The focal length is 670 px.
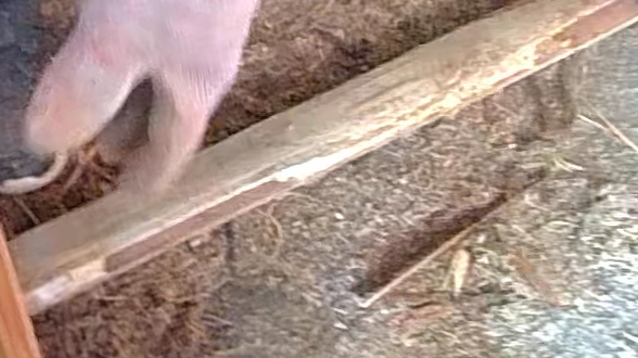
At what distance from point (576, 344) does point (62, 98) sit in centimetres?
41.8

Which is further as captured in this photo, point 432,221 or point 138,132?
point 432,221

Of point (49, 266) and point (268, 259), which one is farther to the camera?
point (268, 259)

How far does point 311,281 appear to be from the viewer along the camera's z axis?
20.85 inches

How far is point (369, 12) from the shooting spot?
0.607 m

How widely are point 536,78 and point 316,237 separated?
24.0 centimetres

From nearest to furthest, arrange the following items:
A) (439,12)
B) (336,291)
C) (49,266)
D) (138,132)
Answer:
(138,132), (49,266), (336,291), (439,12)

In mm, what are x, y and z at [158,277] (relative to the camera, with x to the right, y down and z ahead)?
(-126, 77, 524)

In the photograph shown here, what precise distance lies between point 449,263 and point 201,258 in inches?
7.75

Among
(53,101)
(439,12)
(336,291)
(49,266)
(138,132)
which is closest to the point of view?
(53,101)

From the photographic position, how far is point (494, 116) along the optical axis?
57.1 cm

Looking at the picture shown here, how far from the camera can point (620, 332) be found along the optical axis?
51.0cm

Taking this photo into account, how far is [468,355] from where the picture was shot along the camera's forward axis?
1.650 feet

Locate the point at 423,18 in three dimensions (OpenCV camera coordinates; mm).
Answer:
(94, -144, 602)

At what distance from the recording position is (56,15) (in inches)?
23.74

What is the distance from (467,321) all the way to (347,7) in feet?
0.977

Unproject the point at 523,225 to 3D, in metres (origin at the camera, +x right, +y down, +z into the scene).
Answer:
(0.165, 0.037, 0.537)

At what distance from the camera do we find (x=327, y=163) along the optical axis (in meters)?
0.521

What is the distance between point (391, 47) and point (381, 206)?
0.485 ft

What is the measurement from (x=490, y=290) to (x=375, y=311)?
9.1cm

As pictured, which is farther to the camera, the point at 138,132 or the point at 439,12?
the point at 439,12

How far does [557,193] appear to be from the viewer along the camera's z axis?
1.797 feet

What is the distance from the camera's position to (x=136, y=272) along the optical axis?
52.4 cm
